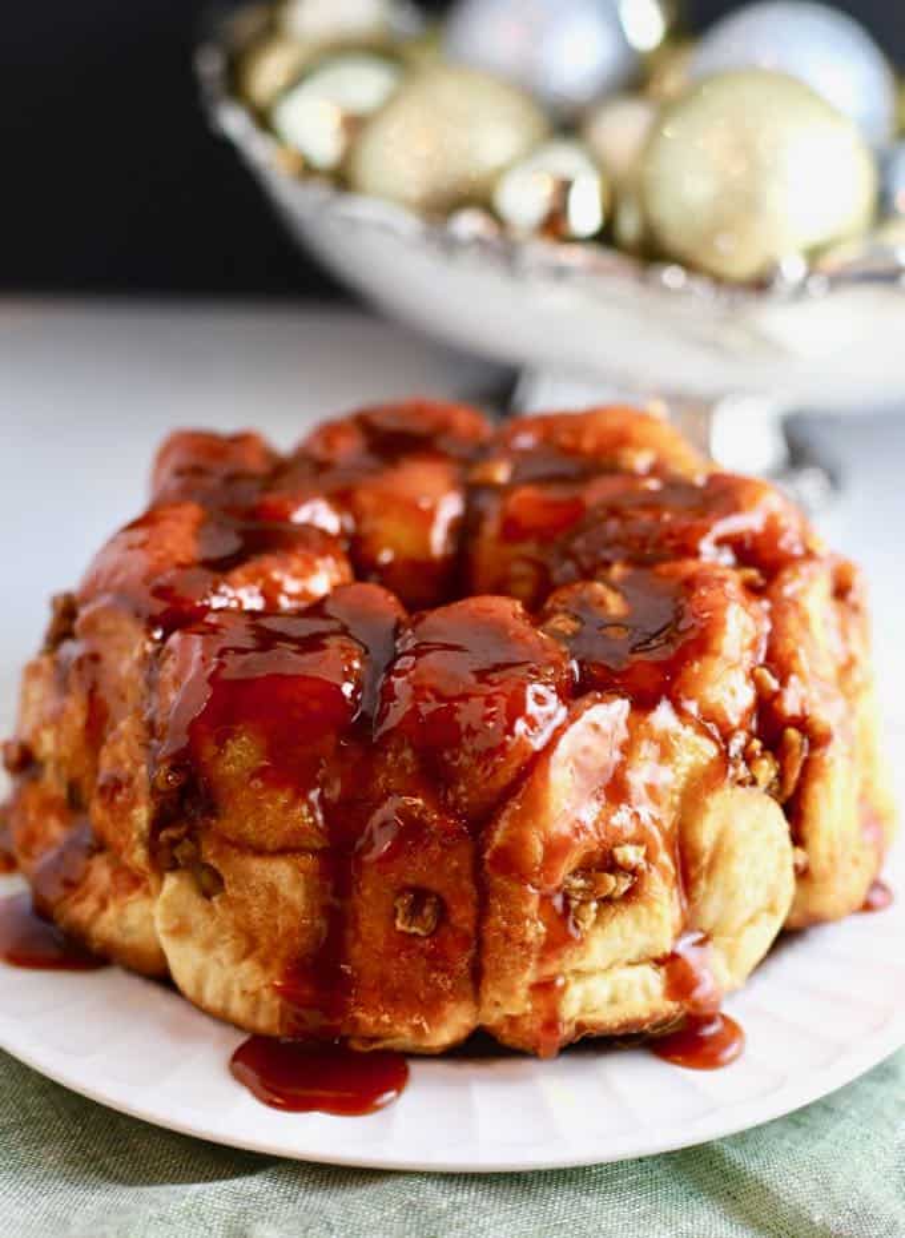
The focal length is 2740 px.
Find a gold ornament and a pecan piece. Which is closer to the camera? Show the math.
Gold ornament: pixel (753, 176), depth ≈ 91.3 cm
Pecan piece: pixel (791, 762), depth ≈ 67.6 cm
Depths: 67.6 < 91.3
Closer to the camera: pecan piece
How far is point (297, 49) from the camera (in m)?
1.048
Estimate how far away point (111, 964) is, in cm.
67.4
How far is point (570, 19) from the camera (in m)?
1.018
